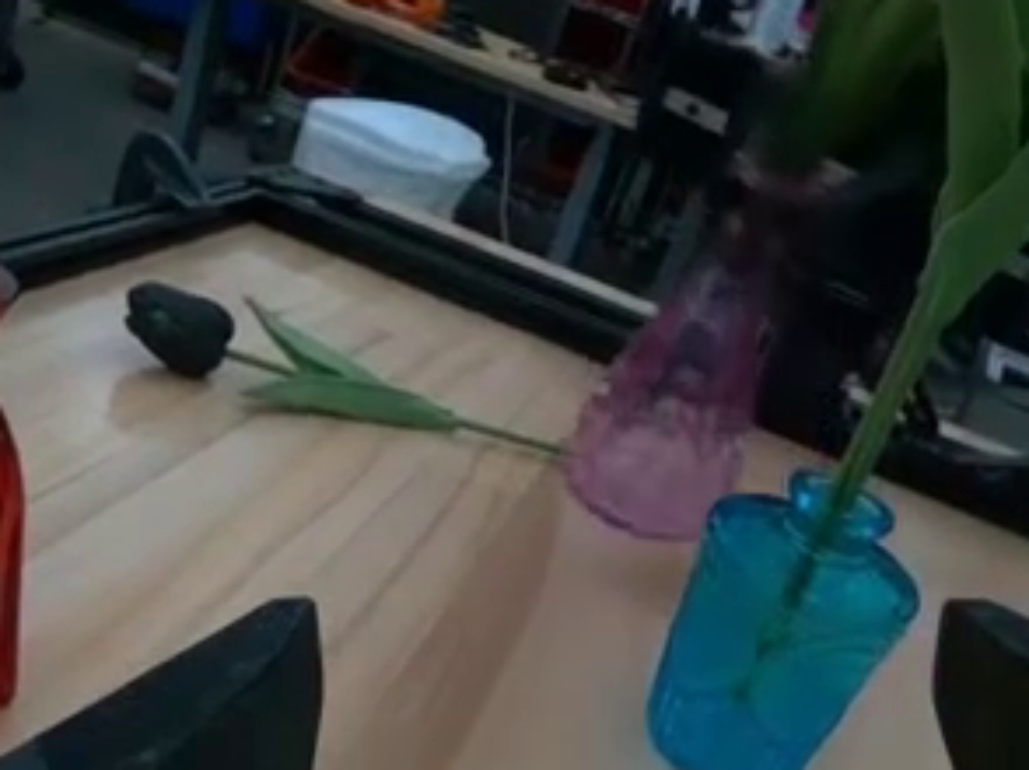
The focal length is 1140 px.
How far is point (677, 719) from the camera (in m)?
0.360
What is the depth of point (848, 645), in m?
0.335
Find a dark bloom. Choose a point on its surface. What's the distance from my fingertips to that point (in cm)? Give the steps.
Where the fingertips would meet: at (644, 659), depth ≈ 11.0 cm
Dark bloom: at (176, 330), depth ≈ 48.7 cm
Forward = object depth − fingertip depth = 48.7 − 11.0 = 37.7 cm
Right of the fingertips ≈ -16.6 cm
Down from the fingertips ≈ -7.5 cm
Distance = √(forward² + right² + down²) = √(37.7² + (-16.6)² + (-7.5)²) = 41.9 cm
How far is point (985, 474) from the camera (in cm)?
67.4
